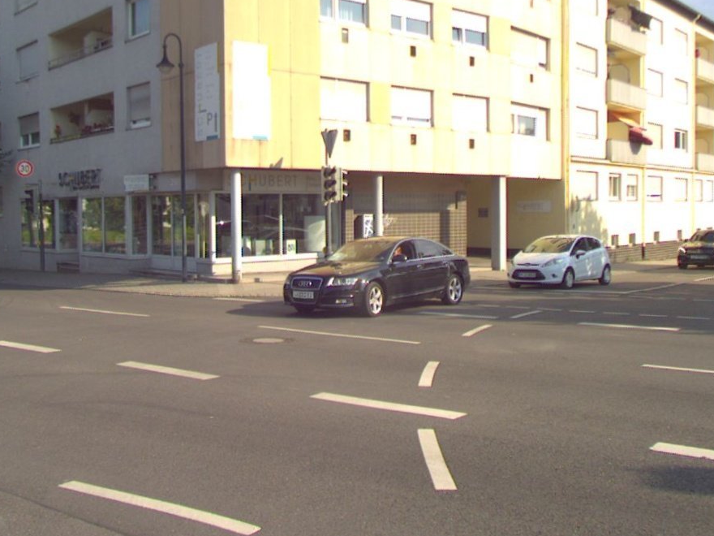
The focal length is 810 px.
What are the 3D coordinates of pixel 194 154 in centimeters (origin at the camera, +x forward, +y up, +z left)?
(2212, 305, 453)

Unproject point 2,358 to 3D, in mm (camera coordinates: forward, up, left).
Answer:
(9627, -1078, 4331)

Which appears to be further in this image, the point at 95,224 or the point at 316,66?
the point at 95,224

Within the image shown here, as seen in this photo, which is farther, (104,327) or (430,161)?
(430,161)

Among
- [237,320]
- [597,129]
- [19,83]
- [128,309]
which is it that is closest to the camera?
[237,320]

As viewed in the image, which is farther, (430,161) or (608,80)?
(608,80)

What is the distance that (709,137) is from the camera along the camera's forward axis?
5143cm

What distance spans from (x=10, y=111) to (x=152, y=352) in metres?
26.9

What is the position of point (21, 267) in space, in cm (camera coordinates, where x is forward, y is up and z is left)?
(3279, 2, 1401)

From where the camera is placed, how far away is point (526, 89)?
3138 centimetres

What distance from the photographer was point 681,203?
46.2 meters

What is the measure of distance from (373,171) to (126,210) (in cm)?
806

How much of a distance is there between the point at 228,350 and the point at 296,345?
944mm

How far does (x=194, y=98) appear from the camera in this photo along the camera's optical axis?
2197cm

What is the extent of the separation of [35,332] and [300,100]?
12100 millimetres

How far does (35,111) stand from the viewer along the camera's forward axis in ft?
101

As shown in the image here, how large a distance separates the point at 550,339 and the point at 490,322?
2.32 m

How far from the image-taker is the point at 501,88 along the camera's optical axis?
1137 inches

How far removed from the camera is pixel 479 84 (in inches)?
1101

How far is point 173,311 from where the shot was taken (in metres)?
15.7

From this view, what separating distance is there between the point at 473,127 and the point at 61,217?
15.9m

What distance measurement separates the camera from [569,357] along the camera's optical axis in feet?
31.6

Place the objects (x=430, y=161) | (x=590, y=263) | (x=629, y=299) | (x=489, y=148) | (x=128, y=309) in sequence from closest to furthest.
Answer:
(x=128, y=309) → (x=629, y=299) → (x=590, y=263) → (x=430, y=161) → (x=489, y=148)
